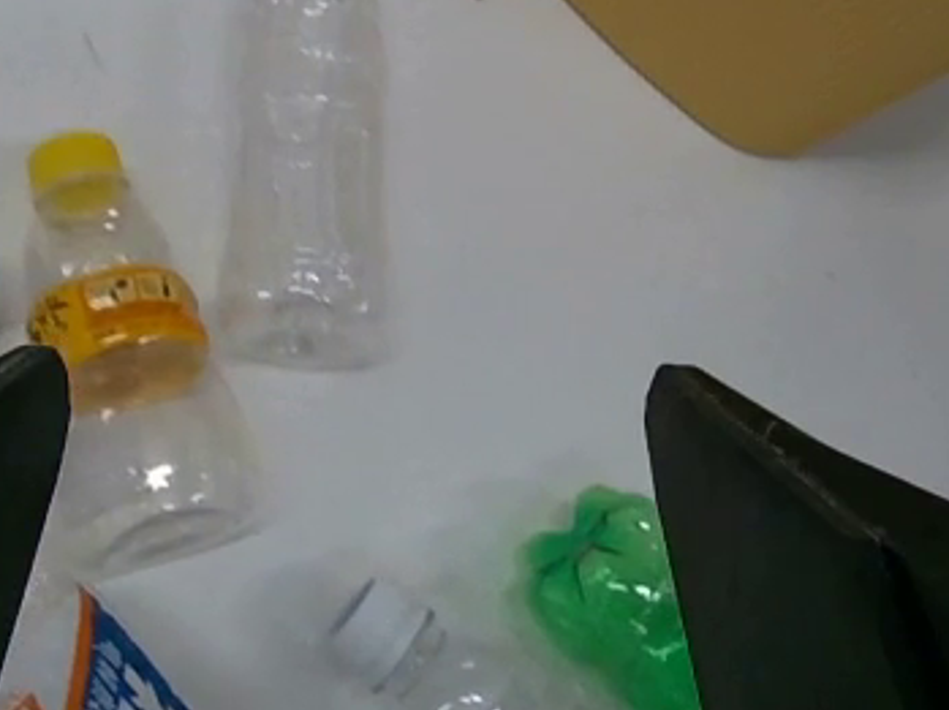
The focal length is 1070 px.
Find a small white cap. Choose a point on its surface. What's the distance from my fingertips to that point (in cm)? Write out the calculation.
Where the fingertips would meet: pixel (350, 377), depth ≈ 14.9 cm
Small white cap: pixel (379, 627), depth ≈ 34.4 cm
Forward = object depth - fingertip depth = 34.4 - 14.9 = 19.5 cm
Right of the fingertips ≈ 0.1 cm
Down from the fingertips ≈ 10.3 cm
Distance = √(forward² + right² + down²) = √(19.5² + 0.1² + 10.3²) = 22.1 cm
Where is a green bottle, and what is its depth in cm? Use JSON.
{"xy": [596, 580], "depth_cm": 35.9}
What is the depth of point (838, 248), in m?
0.525
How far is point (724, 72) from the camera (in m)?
0.484
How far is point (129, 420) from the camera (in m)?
0.374
